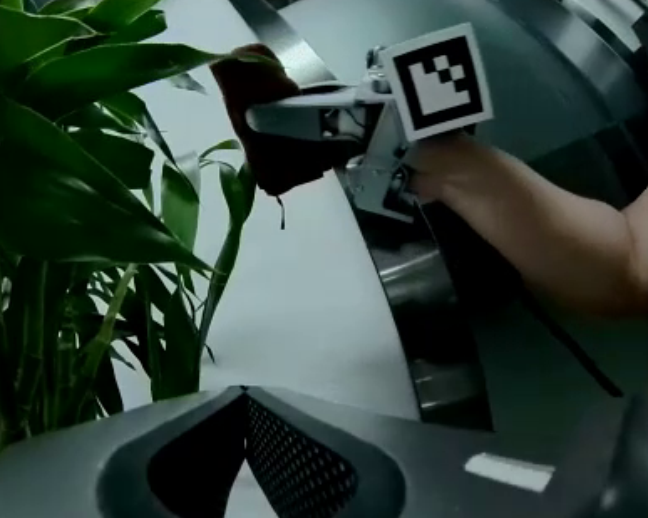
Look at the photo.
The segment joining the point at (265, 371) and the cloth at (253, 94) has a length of 37 centimeters.
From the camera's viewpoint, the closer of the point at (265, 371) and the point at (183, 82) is the point at (183, 82).
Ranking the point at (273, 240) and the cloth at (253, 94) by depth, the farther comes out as the point at (273, 240).
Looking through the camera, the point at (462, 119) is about 16 centimeters away.
